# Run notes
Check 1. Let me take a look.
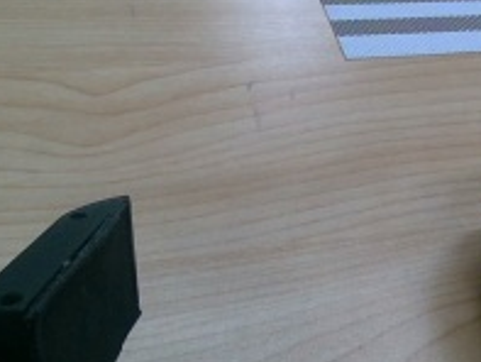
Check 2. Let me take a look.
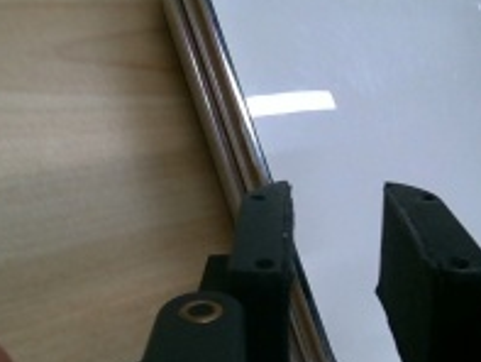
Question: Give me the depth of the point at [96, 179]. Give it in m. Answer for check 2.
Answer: Around 0.128 metres.

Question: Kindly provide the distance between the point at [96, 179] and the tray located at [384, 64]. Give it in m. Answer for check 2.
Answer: Around 0.103 metres.

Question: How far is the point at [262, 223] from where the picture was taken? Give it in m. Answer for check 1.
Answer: Around 0.171 metres.

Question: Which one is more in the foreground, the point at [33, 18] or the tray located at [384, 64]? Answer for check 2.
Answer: The point at [33, 18].

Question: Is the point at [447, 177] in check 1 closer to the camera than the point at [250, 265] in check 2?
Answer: No.

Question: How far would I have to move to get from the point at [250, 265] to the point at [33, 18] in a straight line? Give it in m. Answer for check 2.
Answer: Around 0.091 metres.

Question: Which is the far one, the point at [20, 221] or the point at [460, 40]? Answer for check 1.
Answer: The point at [460, 40].

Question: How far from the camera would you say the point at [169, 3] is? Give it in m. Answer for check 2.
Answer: Around 0.121 metres.

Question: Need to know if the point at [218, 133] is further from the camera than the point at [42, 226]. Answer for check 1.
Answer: Yes.

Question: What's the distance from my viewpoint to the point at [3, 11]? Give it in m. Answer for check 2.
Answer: Around 0.129 metres.

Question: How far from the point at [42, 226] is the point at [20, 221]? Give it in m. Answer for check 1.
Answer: Around 0.007 metres.

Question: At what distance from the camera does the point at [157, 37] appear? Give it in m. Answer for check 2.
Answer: Around 0.146 metres.

